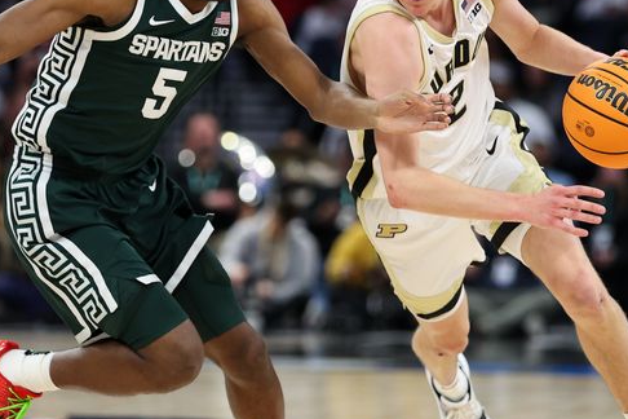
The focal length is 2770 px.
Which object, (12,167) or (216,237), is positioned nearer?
(12,167)

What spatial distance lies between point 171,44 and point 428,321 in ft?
6.13

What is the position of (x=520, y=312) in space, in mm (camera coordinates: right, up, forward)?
(1500, -747, 20127)

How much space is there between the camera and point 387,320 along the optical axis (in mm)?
21373

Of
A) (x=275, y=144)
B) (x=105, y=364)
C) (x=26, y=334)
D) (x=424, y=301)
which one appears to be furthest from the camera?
(x=275, y=144)

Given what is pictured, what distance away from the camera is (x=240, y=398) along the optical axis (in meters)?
8.45

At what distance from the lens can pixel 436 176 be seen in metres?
8.27

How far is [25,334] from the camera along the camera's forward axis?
819 inches

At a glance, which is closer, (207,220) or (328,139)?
(207,220)

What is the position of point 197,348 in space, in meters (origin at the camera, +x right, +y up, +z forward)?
(-0.34, -0.40, 7.93)

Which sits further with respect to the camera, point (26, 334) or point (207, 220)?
point (26, 334)

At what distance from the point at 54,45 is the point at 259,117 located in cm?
1846

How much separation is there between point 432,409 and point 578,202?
5659mm

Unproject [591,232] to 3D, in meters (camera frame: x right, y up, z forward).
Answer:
(2.03, -0.17, 20.27)

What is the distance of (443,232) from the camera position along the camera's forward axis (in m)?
9.25

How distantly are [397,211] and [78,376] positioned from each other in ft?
5.20

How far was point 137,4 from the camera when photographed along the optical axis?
26.7 ft

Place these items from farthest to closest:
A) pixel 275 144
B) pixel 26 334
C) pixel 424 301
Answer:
pixel 275 144 > pixel 26 334 > pixel 424 301

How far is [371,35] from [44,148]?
1.06m

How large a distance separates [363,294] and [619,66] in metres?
12.7

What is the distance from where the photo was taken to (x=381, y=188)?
9.22 meters

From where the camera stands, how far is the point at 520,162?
9.10m

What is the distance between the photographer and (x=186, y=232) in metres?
8.51
